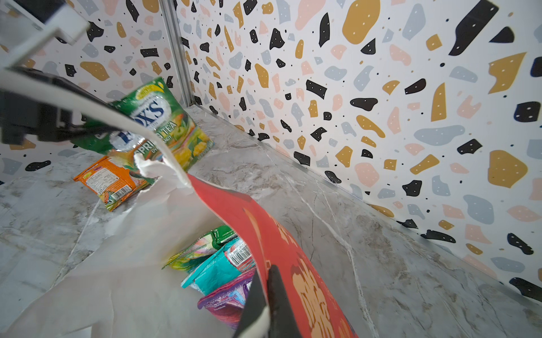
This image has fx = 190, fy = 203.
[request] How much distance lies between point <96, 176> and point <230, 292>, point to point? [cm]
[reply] I'd say 43.1 cm.
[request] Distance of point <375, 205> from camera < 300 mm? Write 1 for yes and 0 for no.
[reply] 0
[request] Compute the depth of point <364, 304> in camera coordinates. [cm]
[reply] Its depth is about 32.2 cm.
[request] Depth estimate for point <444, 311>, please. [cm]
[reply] Roughly 32.0 cm from the viewpoint.
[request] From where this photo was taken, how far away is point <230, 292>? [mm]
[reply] 210 mm or so.
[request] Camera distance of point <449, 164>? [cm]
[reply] Maybe 34.2 cm.
